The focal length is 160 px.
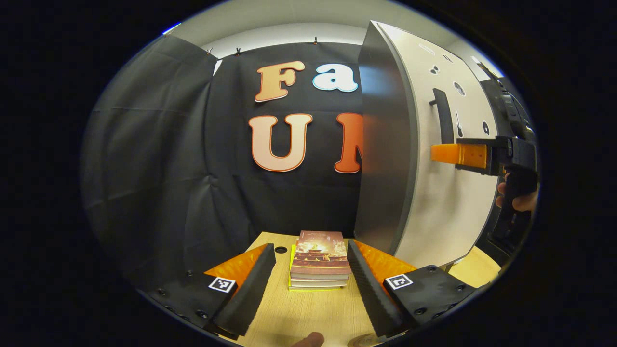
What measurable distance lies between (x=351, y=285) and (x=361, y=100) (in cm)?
94.4

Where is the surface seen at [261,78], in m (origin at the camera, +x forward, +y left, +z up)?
(0.713, 0.293, 0.655)

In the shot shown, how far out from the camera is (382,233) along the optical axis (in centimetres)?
31.5

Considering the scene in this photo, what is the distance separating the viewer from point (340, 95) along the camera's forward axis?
702 mm

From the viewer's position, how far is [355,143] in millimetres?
700

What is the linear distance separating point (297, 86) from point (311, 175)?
1.806ft

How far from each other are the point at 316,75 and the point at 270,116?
14.90 inches

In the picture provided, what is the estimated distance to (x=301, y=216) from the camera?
80.1 cm

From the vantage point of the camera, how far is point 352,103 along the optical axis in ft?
2.30

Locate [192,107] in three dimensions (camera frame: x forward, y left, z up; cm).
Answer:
(58.9, 66.3, 43.9)

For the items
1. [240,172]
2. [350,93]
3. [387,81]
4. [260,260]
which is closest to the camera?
[260,260]

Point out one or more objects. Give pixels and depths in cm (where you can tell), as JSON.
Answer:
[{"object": "reddish-brown cover", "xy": [320, 260], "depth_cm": 41.6}, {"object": "light wooden table", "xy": [309, 313]}]

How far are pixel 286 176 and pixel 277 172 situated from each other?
49mm

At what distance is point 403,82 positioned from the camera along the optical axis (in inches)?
7.93

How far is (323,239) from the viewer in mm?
561

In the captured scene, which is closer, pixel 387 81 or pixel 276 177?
pixel 387 81

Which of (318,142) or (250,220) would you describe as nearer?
(318,142)

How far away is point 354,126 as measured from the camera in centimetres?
69.0
